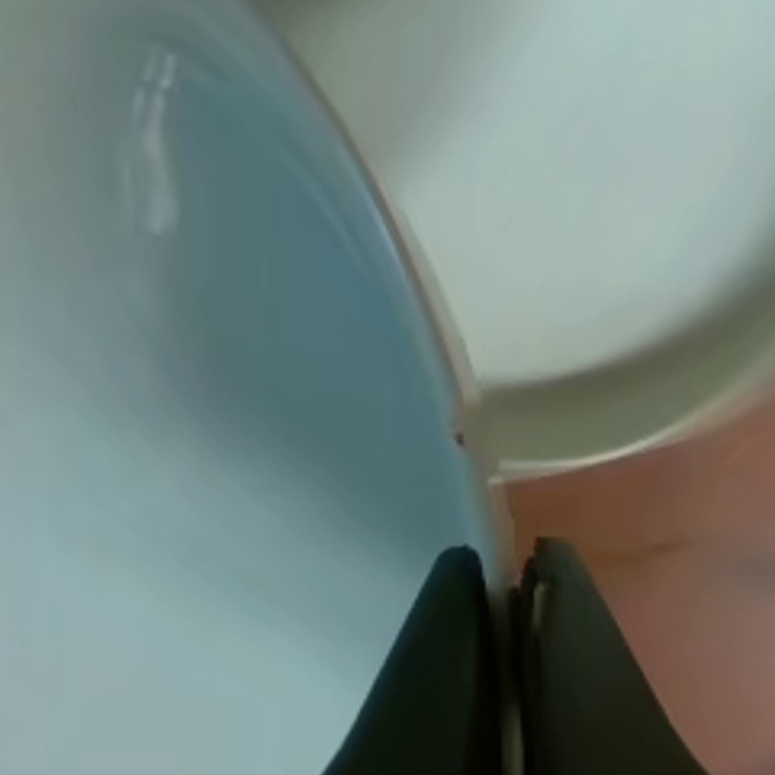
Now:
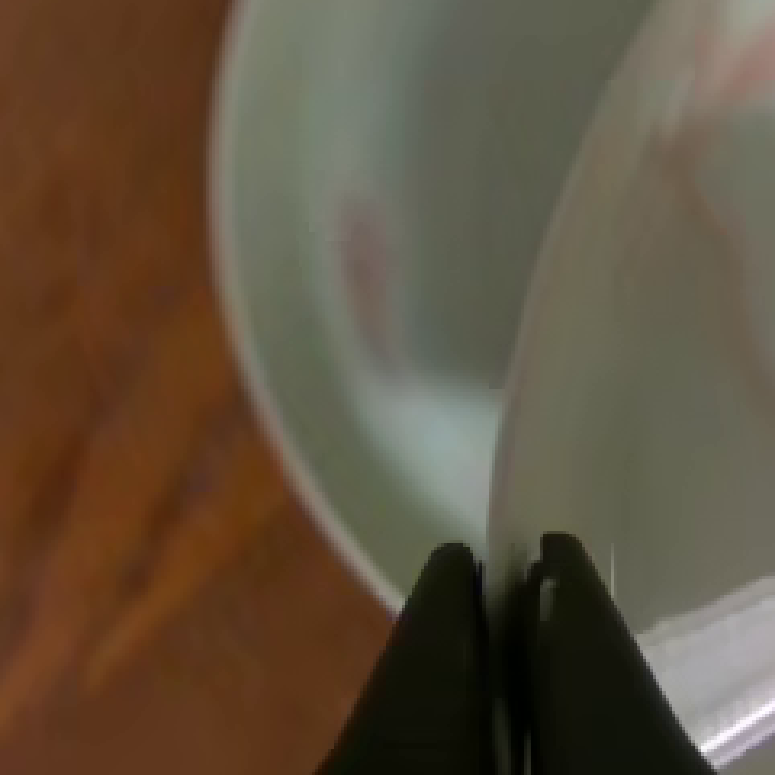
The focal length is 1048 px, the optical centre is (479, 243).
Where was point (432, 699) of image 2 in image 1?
on the gripper
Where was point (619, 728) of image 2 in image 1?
on the gripper
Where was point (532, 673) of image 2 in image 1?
on the gripper
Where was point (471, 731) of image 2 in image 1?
on the gripper
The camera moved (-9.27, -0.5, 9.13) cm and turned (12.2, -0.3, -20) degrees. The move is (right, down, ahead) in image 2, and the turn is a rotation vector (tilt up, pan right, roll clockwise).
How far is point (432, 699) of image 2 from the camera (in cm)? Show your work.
In image 1: it moves with the camera, so can't triangulate
Estimated depth: about 6.6 cm
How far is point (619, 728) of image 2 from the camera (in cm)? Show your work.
In image 1: it moves with the camera, so can't triangulate
Estimated depth: about 6.2 cm
